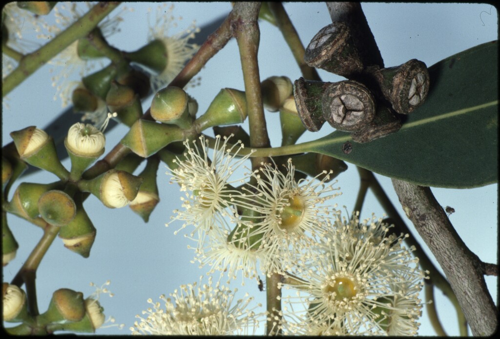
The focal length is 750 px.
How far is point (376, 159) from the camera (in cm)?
13.9
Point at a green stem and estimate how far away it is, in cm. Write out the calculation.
Pixel: (33, 266)
Edges: (30, 314), (48, 224)
Size in pixels = √((48 − 30)² + (314 − 224)²) = 92 px
Real size ≈ 1.8 cm
Distance = focal length × real size / size in pixels = 750 × 1.8 / 92 = 14.7 cm
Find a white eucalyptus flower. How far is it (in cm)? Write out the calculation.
Pixel: (359, 283)
Edges: (285, 285), (420, 287)
Size in pixels = √((420 − 285)² + (287 − 285)²) = 135 px
Real size ≈ 2.6 cm
Distance = focal length × real size / size in pixels = 750 × 2.6 / 135 = 14.4 cm
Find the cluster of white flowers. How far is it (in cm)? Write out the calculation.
Pixel: (297, 244)
Edges: (173, 168), (417, 318)
Size in pixels = √((417 − 173)² + (318 − 168)²) = 286 px
Real size ≈ 5.6 cm
Distance = focal length × real size / size in pixels = 750 × 5.6 / 286 = 14.7 cm
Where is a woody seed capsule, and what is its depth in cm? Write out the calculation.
Pixel: (334, 51)
Edges: (314, 36), (361, 70)
Size in pixels = √((361 − 314)² + (70 − 36)²) = 58 px
Real size ≈ 1.0 cm
Distance = focal length × real size / size in pixels = 750 × 1.0 / 58 = 12.9 cm
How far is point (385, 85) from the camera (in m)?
0.13
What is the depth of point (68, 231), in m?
0.14
